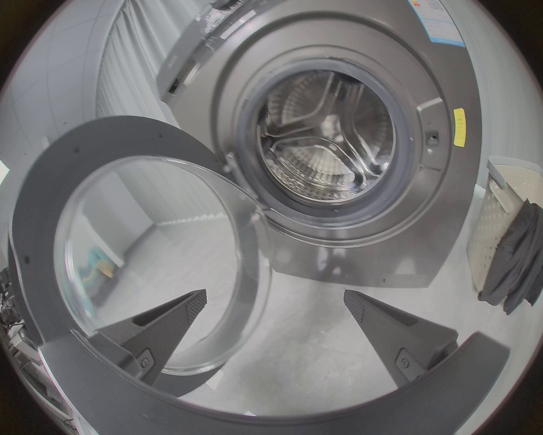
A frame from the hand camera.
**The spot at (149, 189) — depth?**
185.1 cm

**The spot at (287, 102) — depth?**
43.9 cm

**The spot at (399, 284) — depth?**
33.9 cm

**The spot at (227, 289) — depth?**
70.0 cm

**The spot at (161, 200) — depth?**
189.7 cm

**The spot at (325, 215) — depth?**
32.9 cm

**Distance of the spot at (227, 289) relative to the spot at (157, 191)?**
191.6 cm

